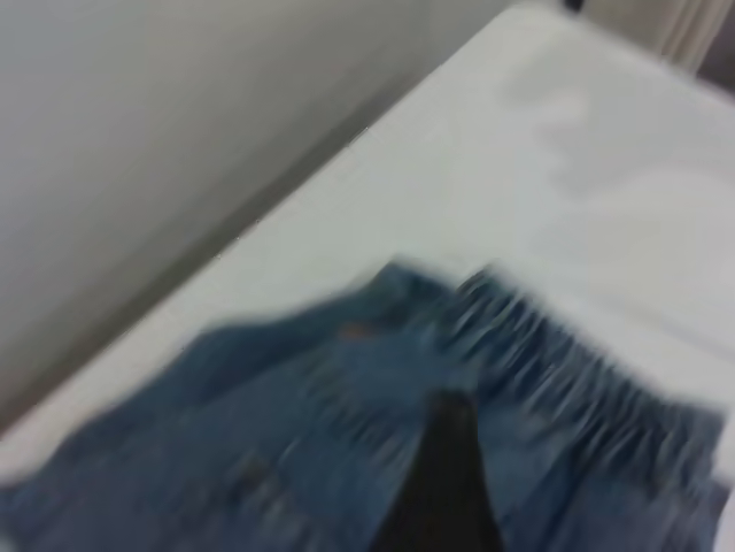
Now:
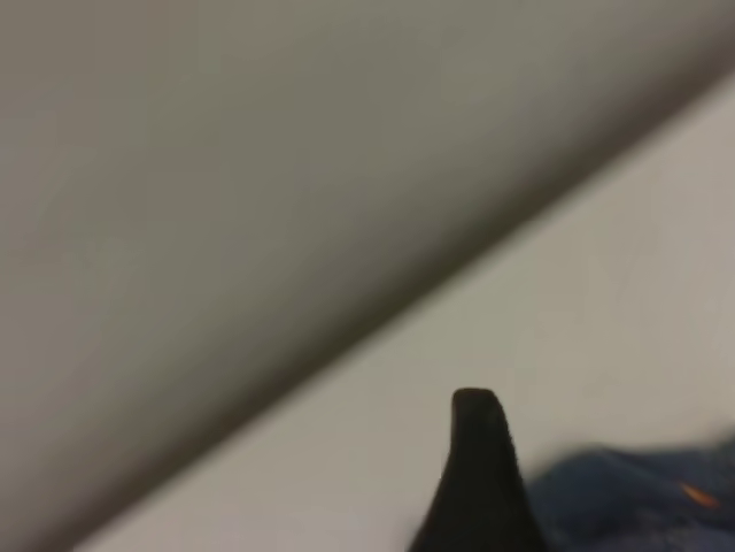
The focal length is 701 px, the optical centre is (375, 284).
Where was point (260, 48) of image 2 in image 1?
out of view
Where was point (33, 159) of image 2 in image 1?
out of view
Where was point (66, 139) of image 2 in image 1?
out of view
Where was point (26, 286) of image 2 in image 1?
out of view
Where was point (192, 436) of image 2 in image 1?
out of view
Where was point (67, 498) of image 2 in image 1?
out of view
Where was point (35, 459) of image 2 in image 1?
out of view
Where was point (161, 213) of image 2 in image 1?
out of view
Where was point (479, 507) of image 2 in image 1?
on the gripper
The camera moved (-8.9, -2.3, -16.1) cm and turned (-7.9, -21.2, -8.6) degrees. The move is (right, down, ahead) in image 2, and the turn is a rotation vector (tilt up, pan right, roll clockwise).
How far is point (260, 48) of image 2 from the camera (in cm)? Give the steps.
Same point in image 1: out of view, so can't triangulate
Depth by eye ≈ 39.1 cm
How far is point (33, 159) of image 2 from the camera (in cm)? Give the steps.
Same point in image 1: out of view, so can't triangulate
Depth by eye ≈ 36.1 cm
